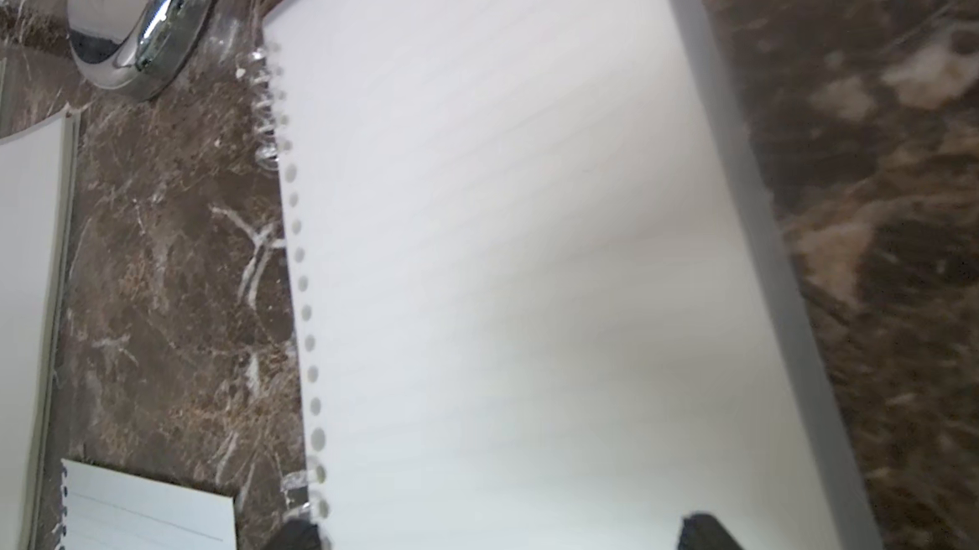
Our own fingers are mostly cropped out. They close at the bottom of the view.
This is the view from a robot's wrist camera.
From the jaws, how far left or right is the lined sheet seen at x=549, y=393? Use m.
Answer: right 0.012
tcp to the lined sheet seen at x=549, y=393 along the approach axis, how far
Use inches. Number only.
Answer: 1.8
